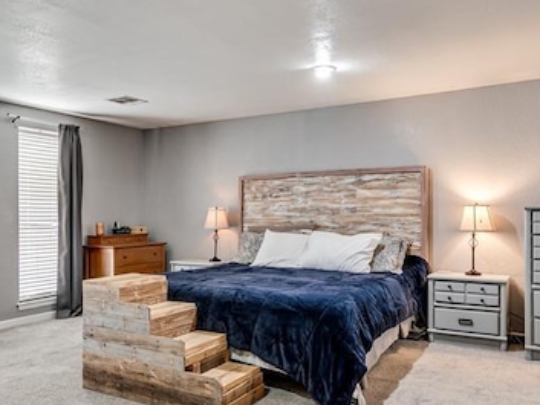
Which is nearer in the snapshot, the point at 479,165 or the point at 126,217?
the point at 479,165

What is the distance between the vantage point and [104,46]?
3.62 metres

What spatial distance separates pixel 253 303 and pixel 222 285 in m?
0.46

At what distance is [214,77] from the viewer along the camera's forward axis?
444 centimetres

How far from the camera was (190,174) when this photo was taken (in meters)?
6.65

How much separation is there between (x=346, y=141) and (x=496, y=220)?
171cm

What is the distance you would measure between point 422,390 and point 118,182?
15.3 feet

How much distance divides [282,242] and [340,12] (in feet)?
8.64

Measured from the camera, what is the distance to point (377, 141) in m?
5.39

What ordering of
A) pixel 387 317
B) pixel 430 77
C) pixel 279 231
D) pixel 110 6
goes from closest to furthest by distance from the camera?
1. pixel 110 6
2. pixel 387 317
3. pixel 430 77
4. pixel 279 231

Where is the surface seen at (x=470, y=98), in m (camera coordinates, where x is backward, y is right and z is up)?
(-4.95, 1.91, 0.99)

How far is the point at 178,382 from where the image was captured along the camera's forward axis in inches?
115

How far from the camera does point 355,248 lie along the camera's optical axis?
4.72m

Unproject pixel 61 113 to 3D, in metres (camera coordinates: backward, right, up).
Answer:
(-5.87, -2.43, 1.02)

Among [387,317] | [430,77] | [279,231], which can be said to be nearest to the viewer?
[387,317]

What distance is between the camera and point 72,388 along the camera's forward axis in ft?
11.0

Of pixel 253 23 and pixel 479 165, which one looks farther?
pixel 479 165

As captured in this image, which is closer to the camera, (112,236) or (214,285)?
(214,285)

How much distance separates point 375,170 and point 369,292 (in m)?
2.05

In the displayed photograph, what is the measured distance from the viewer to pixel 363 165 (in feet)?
17.9

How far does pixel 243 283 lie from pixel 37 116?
3.34 meters

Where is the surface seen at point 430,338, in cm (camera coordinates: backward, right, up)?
(-467, 148, -127)

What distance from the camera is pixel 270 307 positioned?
323cm
